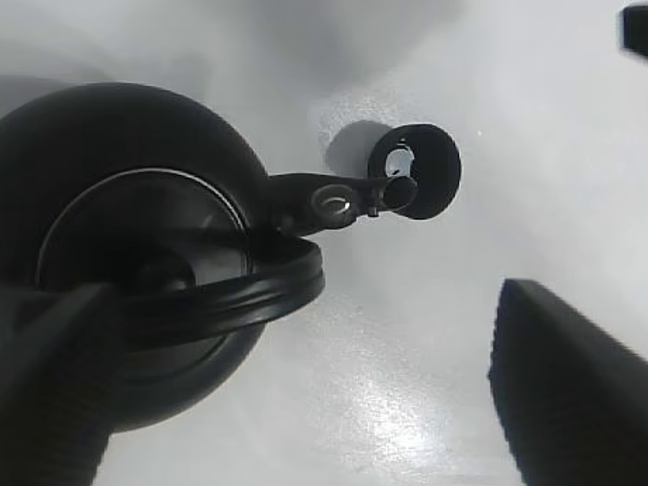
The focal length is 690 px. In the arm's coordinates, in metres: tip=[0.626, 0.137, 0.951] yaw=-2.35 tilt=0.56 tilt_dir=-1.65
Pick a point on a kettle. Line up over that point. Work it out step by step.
Kettle: pixel (124, 186)
Going straight down, the gripper lands at: (134, 237)
Gap right in the image ~ -0.003 m
Gap up in the image ~ 0.017 m
Image right, in the arm's axes = (cos(yaw), sin(yaw)) = (cos(-2.35), sin(-2.35)) = (-0.703, -0.711)
Image up, in the arm's axes = (-sin(yaw), cos(yaw)) = (0.711, -0.703)
Move = gap right * image right + gap up * image up = -0.003 * (-0.703, -0.711) + 0.017 * (0.711, -0.703) = (0.014, -0.010) m
Target = tip + move = (0.626, 0.137) + (0.014, -0.010) = (0.640, 0.127) m
Distance to move = sqrt(0.014**2 + (-0.010)**2) = 0.017 m
Lined up to begin with (within 0.02 m)? 0.017 < 0.02, so yes
